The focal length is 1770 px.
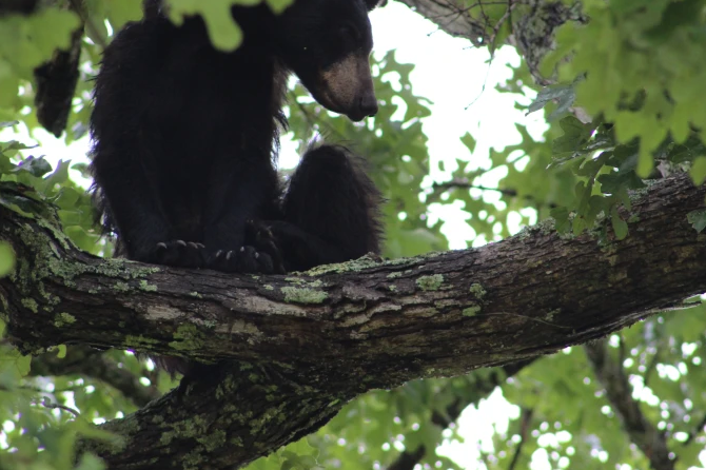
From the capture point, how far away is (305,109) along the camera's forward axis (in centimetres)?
1664

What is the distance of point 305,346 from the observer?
7772 mm

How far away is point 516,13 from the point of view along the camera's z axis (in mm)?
11642

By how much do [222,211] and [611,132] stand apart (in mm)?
4082

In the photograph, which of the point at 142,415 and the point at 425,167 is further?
the point at 425,167

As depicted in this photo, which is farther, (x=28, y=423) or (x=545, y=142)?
(x=545, y=142)

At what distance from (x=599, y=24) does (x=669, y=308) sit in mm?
3869

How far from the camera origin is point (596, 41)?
3.96m

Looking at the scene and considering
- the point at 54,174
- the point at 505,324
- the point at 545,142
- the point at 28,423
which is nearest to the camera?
the point at 28,423

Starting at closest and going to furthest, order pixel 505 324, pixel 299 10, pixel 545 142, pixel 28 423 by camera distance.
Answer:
pixel 28 423, pixel 505 324, pixel 299 10, pixel 545 142

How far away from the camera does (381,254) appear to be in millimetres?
12255

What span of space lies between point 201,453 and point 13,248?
1.57m

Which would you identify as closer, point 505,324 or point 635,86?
point 635,86

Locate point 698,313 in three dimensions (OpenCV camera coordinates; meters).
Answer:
(3.04, 0.69, 15.67)

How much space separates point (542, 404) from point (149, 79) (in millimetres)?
9376

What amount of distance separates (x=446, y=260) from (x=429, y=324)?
0.39m

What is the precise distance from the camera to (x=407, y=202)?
17161 mm

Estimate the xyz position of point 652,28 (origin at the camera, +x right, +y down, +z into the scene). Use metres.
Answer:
(0.65, -0.45, 3.86)

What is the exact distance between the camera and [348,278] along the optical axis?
26.0ft

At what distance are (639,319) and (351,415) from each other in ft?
31.1

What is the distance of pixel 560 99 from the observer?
21.7 feet

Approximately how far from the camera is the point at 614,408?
1541cm

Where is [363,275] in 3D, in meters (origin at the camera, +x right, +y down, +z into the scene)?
(0.04, 0.18, 7.97)
